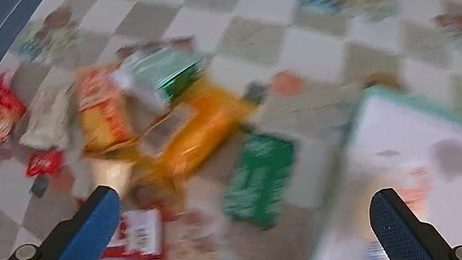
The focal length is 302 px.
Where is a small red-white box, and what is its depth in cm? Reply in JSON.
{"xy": [139, 233], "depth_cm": 20.6}
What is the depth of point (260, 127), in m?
0.27
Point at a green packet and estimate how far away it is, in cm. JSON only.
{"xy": [259, 180], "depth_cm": 22.4}
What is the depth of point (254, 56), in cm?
30.9
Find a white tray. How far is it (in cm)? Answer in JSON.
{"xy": [433, 196], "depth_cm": 22.5}
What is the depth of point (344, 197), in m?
0.22
